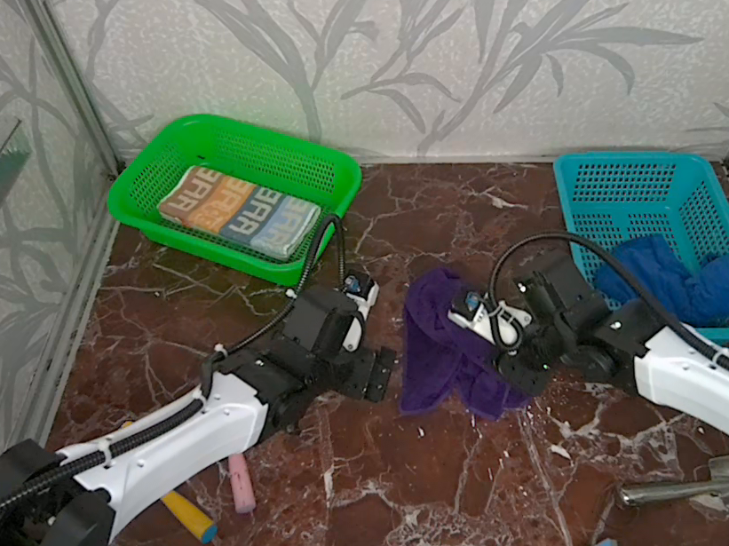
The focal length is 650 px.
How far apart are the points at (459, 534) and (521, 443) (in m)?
0.148
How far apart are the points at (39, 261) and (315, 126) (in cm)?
51.6
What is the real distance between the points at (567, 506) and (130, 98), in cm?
96.5
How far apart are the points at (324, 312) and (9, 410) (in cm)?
60.7
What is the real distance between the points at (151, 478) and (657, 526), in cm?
64.7
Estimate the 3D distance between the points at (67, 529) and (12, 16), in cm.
82.5
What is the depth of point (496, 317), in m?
0.740
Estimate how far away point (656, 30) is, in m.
1.076
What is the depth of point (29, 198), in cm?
102.4
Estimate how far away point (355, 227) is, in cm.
114.6
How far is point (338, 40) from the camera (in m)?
1.085
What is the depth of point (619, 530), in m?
0.827
